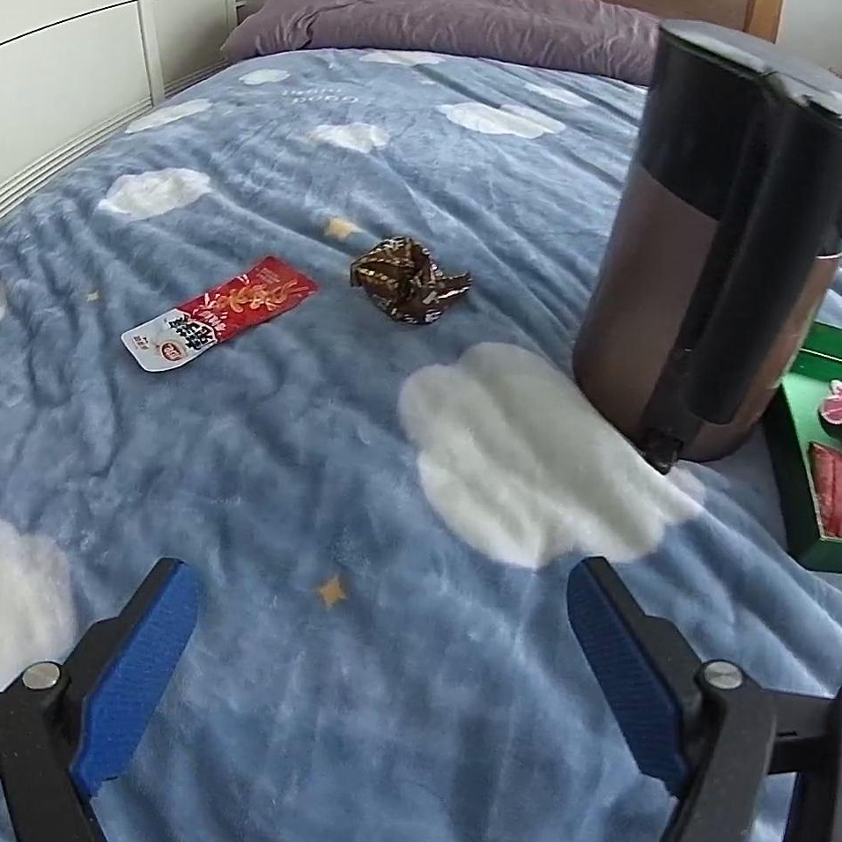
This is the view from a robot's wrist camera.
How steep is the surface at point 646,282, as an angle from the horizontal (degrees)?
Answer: 88°
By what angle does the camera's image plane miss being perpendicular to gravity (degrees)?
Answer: 40°
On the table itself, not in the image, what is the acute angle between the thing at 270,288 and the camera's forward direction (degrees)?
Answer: 43°
